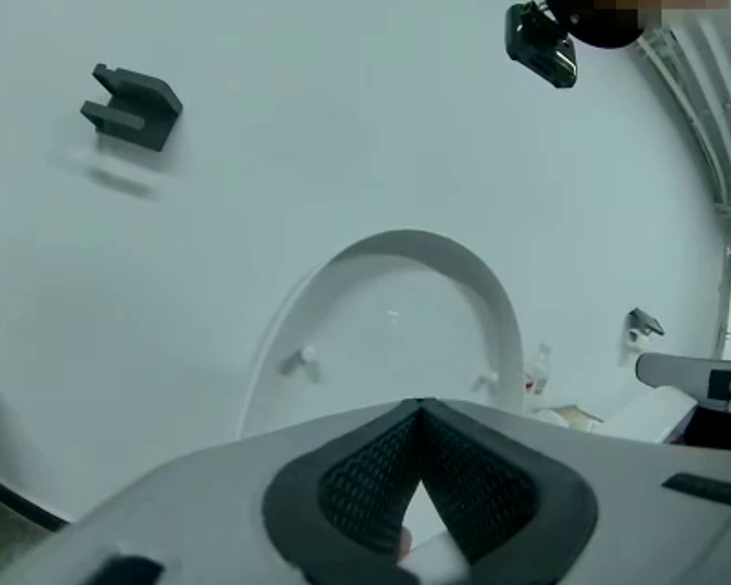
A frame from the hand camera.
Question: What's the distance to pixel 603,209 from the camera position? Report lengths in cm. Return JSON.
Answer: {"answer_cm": 73.7}

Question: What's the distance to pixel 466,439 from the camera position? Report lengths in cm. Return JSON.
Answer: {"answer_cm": 7.5}

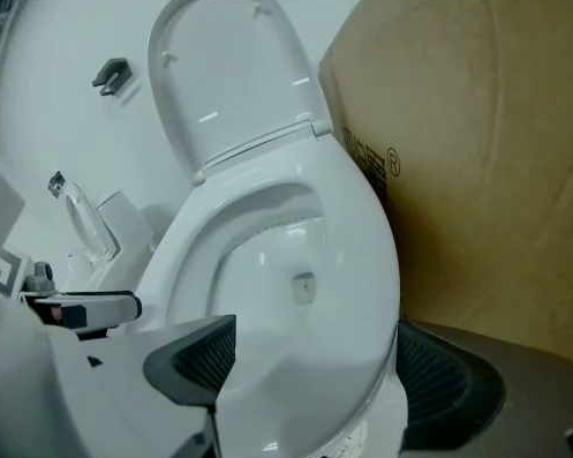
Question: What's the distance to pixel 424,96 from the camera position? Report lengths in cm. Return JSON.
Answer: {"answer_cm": 8.3}

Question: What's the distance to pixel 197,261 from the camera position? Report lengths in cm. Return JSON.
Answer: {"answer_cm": 30.9}

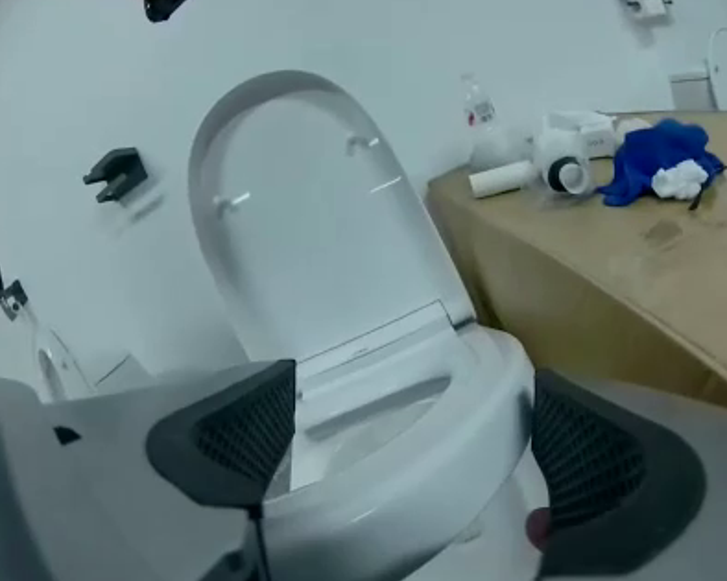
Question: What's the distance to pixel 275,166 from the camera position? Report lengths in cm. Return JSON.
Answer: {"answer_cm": 44.4}

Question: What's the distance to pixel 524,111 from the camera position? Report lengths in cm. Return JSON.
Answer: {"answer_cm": 54.7}

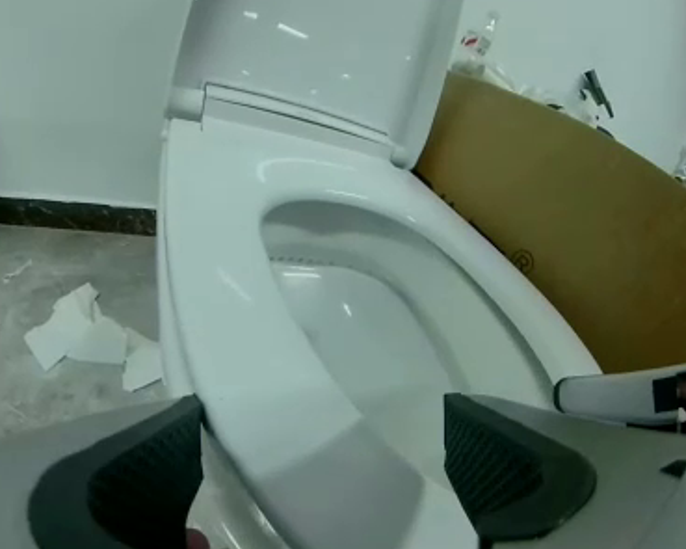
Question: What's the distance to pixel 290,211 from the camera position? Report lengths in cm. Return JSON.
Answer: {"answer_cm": 30.0}

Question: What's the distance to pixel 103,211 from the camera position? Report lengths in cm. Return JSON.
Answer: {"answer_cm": 60.0}

